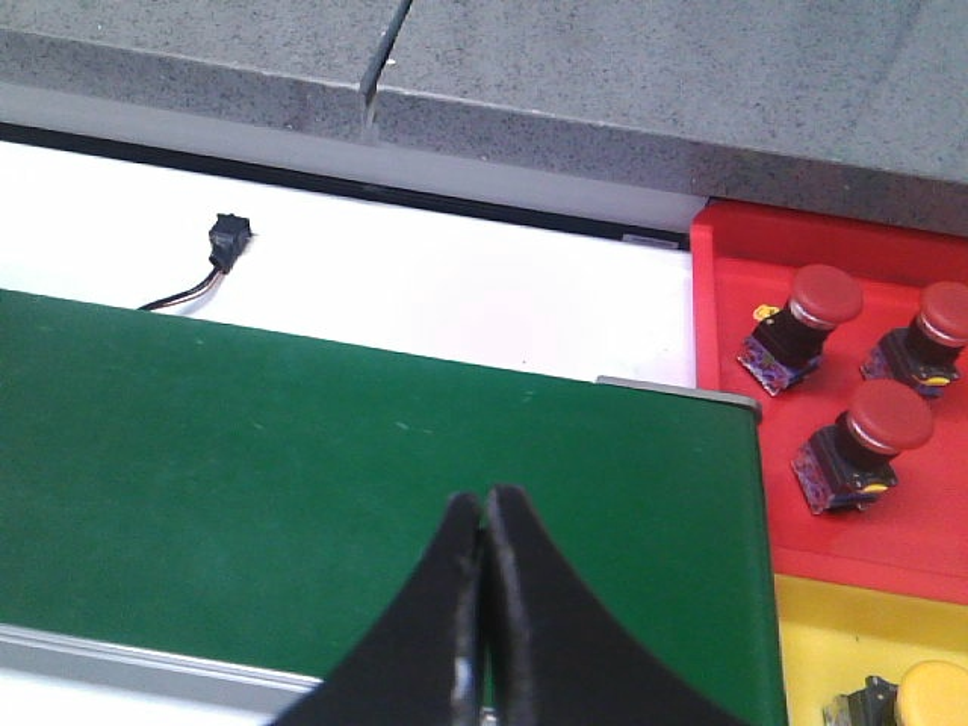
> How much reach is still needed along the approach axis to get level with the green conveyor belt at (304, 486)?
roughly 172 mm
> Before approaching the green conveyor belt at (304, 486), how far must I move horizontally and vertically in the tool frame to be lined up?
left by 77 mm, then down by 93 mm
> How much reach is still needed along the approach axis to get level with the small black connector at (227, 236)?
roughly 368 mm
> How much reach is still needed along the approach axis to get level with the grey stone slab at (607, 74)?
roughly 402 mm
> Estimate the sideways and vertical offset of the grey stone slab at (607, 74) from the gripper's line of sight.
right by 74 mm, then up by 65 mm
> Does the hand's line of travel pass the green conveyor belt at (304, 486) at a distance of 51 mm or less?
no
